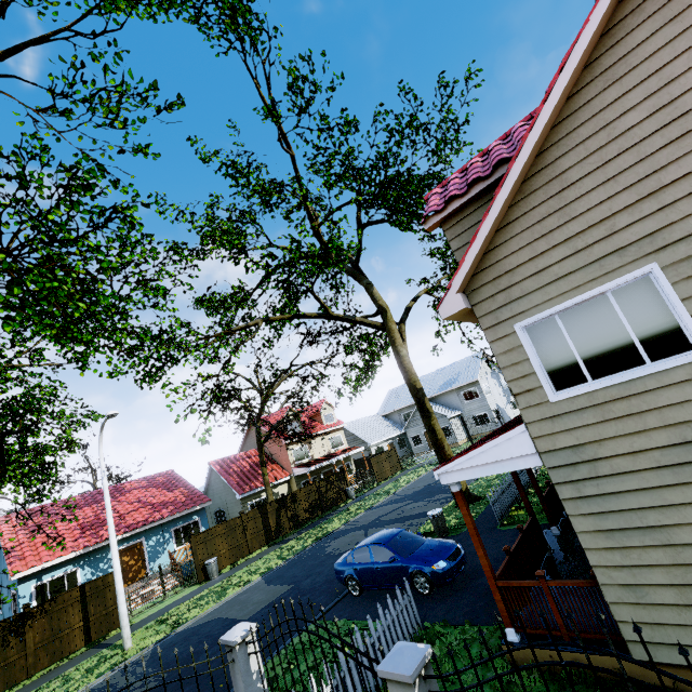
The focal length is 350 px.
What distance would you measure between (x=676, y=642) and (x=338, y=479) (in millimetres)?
26117

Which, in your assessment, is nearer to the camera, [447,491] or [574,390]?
[574,390]

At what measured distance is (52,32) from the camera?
21.6 feet

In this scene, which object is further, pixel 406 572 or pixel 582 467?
pixel 406 572

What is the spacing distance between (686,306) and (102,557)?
2763 centimetres

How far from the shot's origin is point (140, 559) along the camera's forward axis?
2145 centimetres

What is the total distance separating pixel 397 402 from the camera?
48.0 m

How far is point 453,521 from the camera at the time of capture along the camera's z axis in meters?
15.1

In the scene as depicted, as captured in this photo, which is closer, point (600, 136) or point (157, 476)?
point (600, 136)

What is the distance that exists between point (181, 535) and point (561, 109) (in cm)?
2857

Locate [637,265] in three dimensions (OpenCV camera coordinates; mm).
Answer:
(4148, -1147, 4926)

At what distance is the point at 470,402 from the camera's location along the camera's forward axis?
4072 cm

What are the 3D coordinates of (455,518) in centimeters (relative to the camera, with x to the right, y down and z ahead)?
(488, 767, 1538)

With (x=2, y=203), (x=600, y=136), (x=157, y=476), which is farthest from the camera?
(x=157, y=476)

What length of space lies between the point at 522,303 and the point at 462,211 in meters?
2.37

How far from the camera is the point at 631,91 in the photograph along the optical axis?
4938mm

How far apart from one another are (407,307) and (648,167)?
628 inches

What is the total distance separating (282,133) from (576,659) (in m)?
21.2

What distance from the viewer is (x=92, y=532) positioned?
20.5 m

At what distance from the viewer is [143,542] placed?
21.9 meters

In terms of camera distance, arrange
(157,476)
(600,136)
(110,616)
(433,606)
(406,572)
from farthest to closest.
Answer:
(157,476) > (110,616) > (406,572) > (433,606) > (600,136)

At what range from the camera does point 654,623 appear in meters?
4.85

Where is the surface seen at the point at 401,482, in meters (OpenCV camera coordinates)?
(4.73, 11.62, 29.39)
